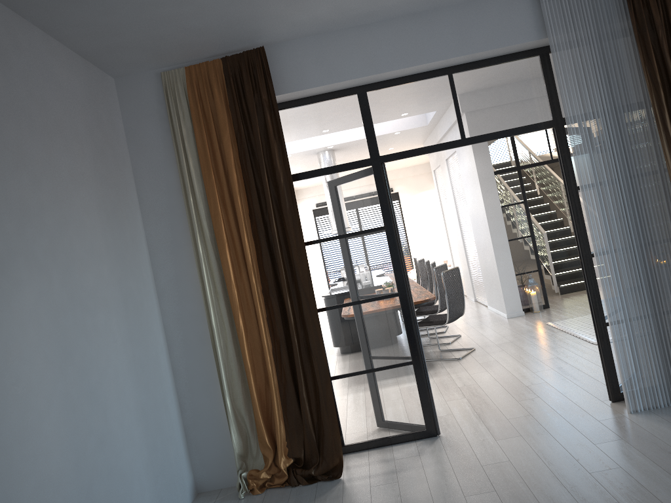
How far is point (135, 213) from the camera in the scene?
4.13m

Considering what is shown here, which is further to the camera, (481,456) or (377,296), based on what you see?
(377,296)

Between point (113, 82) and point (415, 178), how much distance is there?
523 inches

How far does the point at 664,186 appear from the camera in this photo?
4.06m

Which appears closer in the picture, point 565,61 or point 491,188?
point 565,61

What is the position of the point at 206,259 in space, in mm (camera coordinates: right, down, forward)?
(-922, 168, 4158)

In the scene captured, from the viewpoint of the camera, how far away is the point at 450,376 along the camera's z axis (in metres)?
5.94

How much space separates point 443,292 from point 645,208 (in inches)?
150

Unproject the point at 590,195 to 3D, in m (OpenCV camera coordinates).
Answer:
(1.80, -0.29, 4.09)

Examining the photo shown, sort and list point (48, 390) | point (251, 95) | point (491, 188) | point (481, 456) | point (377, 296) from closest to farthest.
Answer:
1. point (48, 390)
2. point (481, 456)
3. point (251, 95)
4. point (377, 296)
5. point (491, 188)

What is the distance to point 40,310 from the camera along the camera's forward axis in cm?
269

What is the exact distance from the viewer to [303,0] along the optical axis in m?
3.58

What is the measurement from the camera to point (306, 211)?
4.41 m

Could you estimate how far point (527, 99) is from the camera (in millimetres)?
4357

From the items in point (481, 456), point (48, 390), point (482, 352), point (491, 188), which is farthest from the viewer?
point (491, 188)

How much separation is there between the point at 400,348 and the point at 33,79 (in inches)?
117

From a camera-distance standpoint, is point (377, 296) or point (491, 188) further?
point (491, 188)

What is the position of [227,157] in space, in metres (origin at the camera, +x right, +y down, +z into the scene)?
(-0.77, -0.56, 4.11)

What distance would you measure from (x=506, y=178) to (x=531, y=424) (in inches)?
202

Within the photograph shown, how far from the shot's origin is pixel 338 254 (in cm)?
440

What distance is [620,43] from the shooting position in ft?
13.4

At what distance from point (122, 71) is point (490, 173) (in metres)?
5.79

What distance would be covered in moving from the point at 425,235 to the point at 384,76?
12845mm
